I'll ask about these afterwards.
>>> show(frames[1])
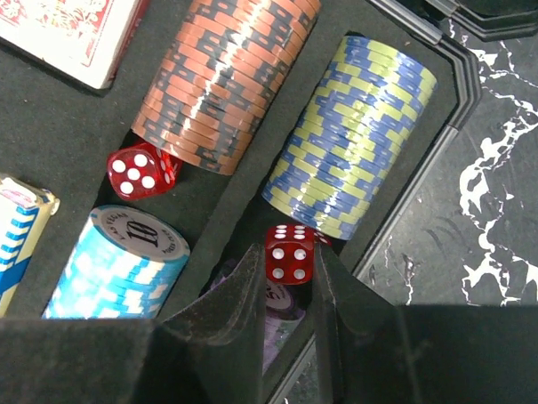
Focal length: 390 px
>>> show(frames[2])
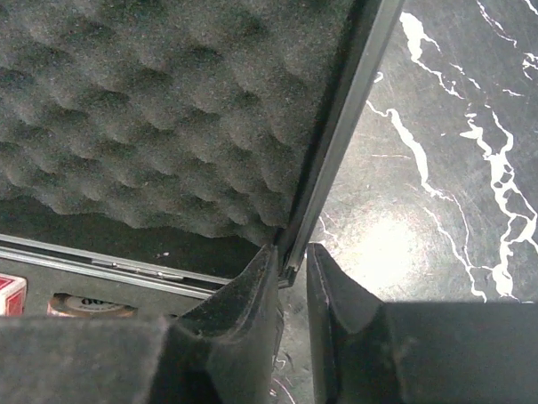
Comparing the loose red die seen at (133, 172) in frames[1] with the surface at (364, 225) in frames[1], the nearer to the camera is the loose red die seen at (133, 172) in frames[1].
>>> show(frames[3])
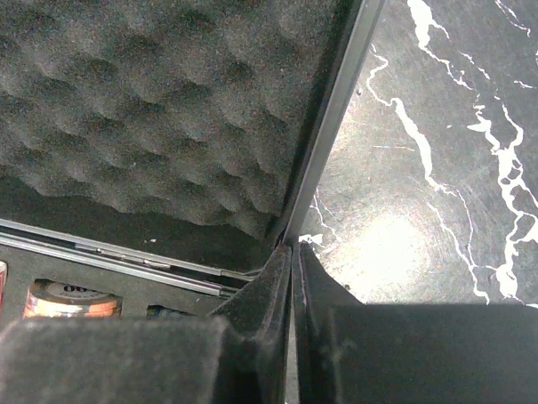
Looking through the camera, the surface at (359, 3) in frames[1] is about 13.3 cm away.
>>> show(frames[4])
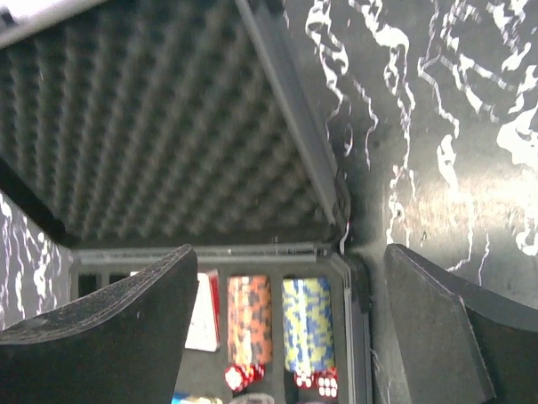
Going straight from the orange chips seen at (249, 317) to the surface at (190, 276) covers 17.9 cm.
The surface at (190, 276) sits 14.4 cm from the camera.
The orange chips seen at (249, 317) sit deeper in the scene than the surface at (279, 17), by 10.1 cm.
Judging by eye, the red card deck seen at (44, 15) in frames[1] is 12.5 cm from the camera.
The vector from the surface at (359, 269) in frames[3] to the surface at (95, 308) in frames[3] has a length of 14.0 cm.
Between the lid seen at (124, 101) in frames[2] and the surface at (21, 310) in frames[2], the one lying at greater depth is the surface at (21, 310) in frames[2].
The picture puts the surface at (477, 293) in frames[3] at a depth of 22.5 cm.
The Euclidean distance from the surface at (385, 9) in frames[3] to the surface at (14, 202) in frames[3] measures 21.0 cm.
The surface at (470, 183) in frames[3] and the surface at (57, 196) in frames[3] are 21.7 cm apart.
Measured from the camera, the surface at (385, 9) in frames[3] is 21.1 cm away.
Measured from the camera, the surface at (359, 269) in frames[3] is 22.6 cm away.
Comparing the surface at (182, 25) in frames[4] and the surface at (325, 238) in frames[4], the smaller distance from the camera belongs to the surface at (182, 25) in frames[4].
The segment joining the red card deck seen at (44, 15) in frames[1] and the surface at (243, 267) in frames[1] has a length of 10.1 cm.
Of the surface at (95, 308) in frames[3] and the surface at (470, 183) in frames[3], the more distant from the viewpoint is the surface at (470, 183) in frames[3].
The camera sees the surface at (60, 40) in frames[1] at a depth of 12.8 cm.
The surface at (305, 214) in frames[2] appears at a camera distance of 14.2 cm.
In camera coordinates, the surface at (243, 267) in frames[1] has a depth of 11.8 cm.
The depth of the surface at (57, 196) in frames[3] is 17.7 cm.
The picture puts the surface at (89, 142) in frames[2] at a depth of 15.3 cm.
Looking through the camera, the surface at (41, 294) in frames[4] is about 56.0 cm away.
